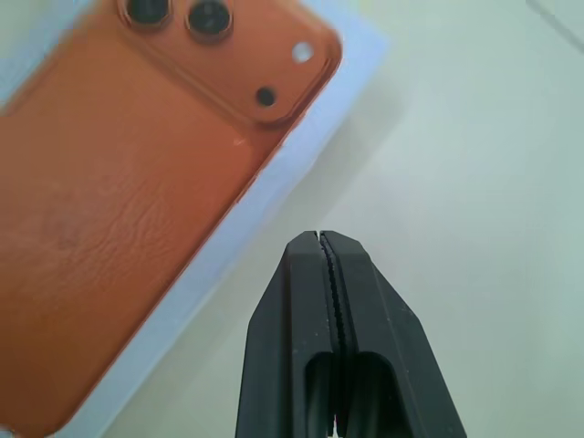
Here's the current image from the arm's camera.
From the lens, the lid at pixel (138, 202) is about 4.5 inches away.
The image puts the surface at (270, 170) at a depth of 4.8 inches.
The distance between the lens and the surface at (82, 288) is 4.3 inches.
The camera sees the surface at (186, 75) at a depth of 4.8 inches.
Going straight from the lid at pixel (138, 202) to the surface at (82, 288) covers 1.2 inches.
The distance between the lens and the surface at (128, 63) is 4.7 inches.
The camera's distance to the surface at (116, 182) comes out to 4.5 inches.
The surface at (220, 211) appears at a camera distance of 4.6 inches.
